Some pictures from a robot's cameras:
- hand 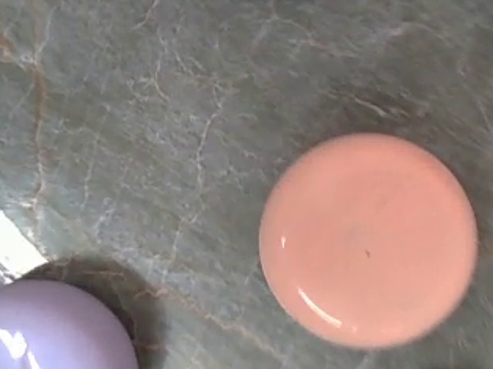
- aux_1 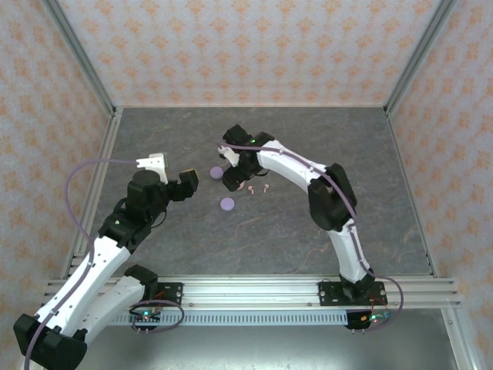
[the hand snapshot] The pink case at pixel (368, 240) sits 13 centimeters from the camera.
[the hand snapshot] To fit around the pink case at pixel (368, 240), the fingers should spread 5 centimeters.
